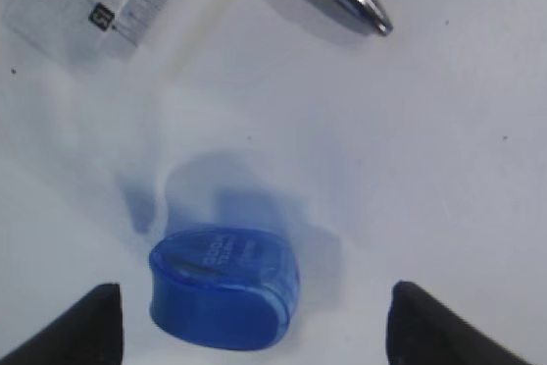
How far is the small blue pencil sharpener from the fingertips, broken down into sideways, up-down and forward-back? Report lengths in cm. Return JSON. Positive means right and up and forward.
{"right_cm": -0.7, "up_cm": 1.2, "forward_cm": -0.5}
Estimate the left/right move needed to align the gripper with the ruler at x=75, y=14. Report lengths in cm. Return JSON. Positive means right.
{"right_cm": -4.7}
How far is it, along the gripper's heading, from the fingertips to the ruler at x=75, y=14? Report lengths in cm. Return JSON.
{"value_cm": 3.3}
